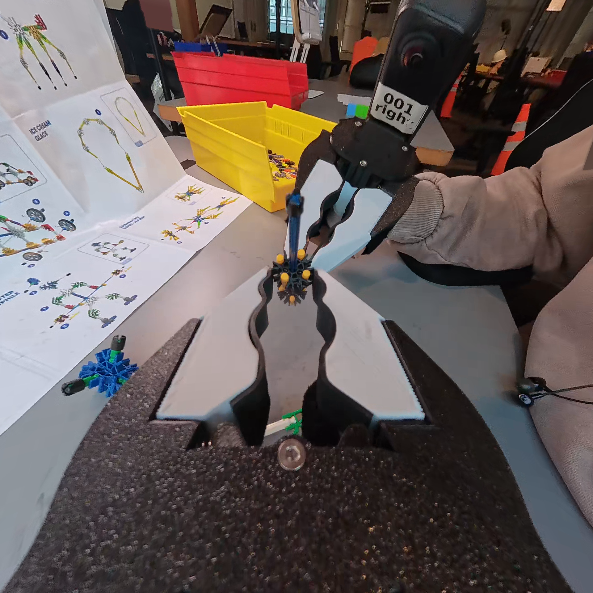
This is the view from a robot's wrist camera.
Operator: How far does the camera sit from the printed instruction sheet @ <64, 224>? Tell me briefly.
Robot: Approximately 330 mm.
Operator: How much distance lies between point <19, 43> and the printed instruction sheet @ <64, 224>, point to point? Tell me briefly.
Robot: Estimated: 186 mm.
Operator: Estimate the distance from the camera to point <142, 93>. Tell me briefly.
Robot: Looks like 2695 mm.
